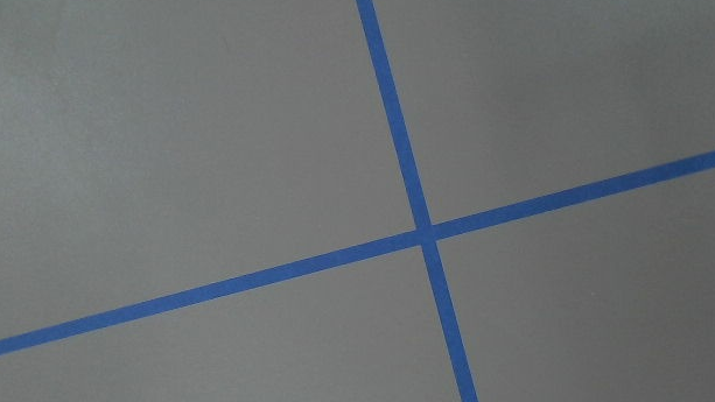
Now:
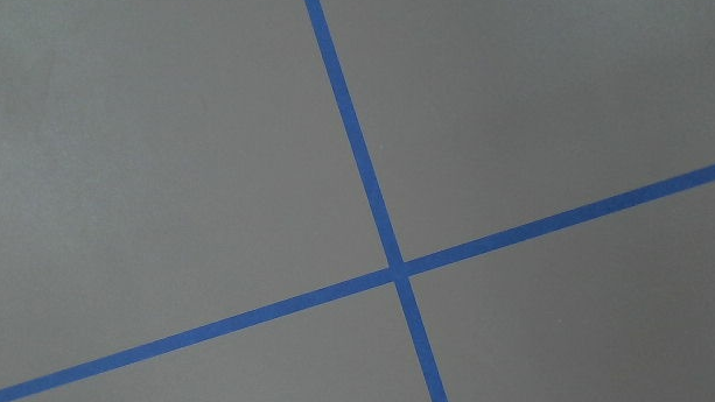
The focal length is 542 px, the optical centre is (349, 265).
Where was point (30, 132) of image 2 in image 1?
[40, 68]
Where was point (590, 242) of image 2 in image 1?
[631, 213]
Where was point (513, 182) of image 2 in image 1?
[553, 145]
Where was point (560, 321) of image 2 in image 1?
[593, 294]
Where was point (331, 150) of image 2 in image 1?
[361, 102]
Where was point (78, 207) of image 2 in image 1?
[89, 151]
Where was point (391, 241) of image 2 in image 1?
[419, 202]
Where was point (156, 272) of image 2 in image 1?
[170, 223]
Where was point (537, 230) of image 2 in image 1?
[575, 197]
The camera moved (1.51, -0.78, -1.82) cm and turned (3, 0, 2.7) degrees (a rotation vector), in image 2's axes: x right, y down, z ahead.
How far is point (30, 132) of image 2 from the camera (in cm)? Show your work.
Same point in image 1: (40, 68)
Lens distortion: small
With the camera's turn undone = (40, 68) rotated by (-3, 0, -2.7) degrees = (37, 114)
Parallax in y = 114 - 132 = -18 px
Pixels from centre = 114 - 265 = -151 px
Depth = (focal length * move down - pixels from centre * move ahead) / parallax = (542 * (-0.78) - (-151) * (-1.82)) / (-18) = (-422.76 - 274.82) / (-18) = -697.58 / (-18) = 38.8 cm
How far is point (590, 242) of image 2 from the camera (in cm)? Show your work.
Same point in image 1: (631, 213)
Lens distortion: small
With the camera's turn undone = (631, 213) rotated by (-3, 0, -2.7) degrees = (628, 228)
Parallax in x = 628 - 590 = 38 px
Pixels from centre = 628 - 349 = 279 px
Depth = (focal length * move right - pixels from centre * move ahead) / parallax = (542 * 1.51 - 279 * (-1.82)) / 38 = (818.42 - (-507.78)) / 38 = 1326.2 / 38 = 34.9 cm
